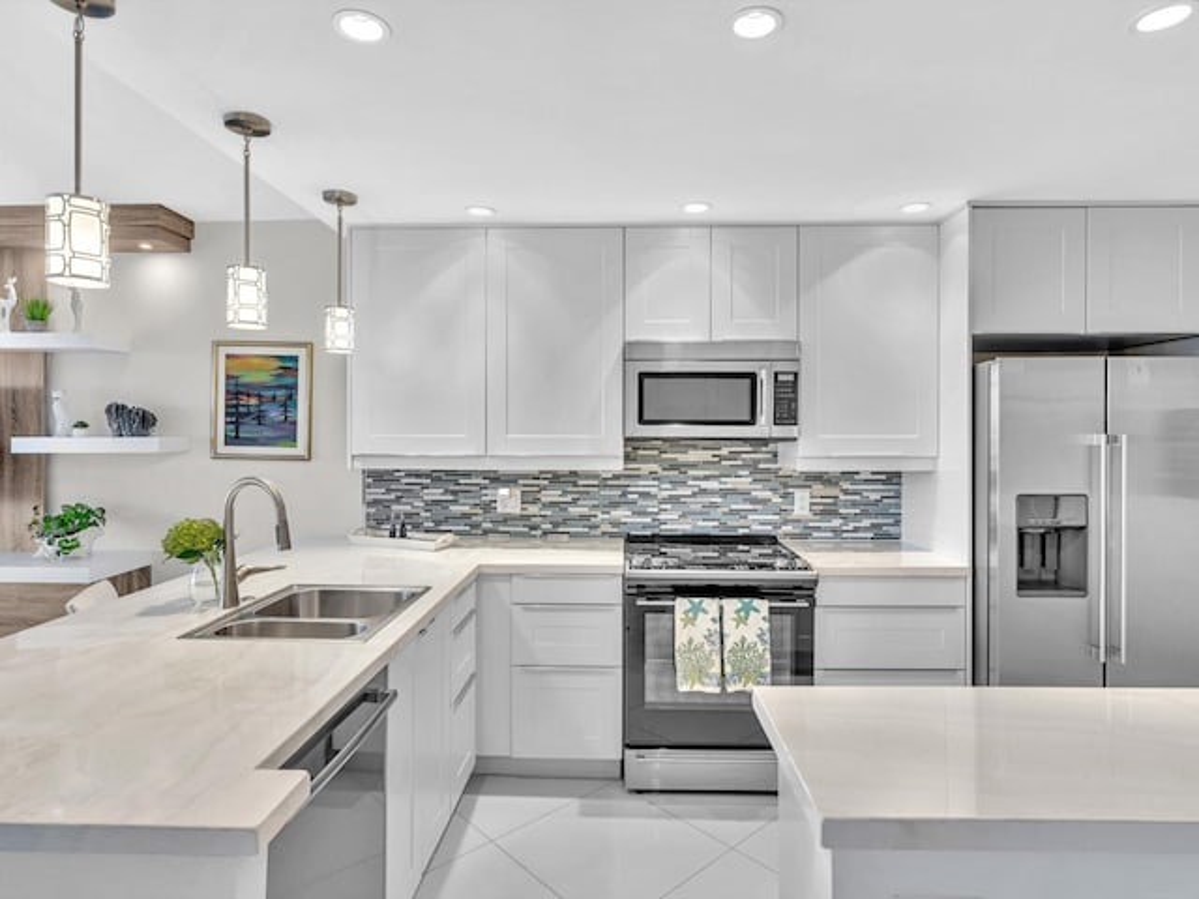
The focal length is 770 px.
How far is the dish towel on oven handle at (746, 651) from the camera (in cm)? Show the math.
Edges: (745, 598), (747, 691)
True span ~ 35.5 cm
Span in pixels = sqrt((747 - 745)**2 + (691 - 598)**2) = 93 px
Depth = focal length * true span / span in pixels = 770 * 35.5 / 93 = 293.9 cm
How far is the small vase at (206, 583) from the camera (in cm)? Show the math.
Edges: (201, 561), (205, 609)
True span ~ 13.7 cm
Span in pixels = sqrt((205 - 201)**2 + (609 - 561)**2) = 48 px
Depth = focal length * true span / span in pixels = 770 * 13.7 / 48 = 219.8 cm
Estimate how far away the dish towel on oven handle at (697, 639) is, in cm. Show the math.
Edges: (696, 598), (698, 692)
True span ~ 35.9 cm
Span in pixels = sqrt((698 - 696)**2 + (692 - 598)**2) = 94 px
Depth = focal length * true span / span in pixels = 770 * 35.9 / 94 = 294.1 cm
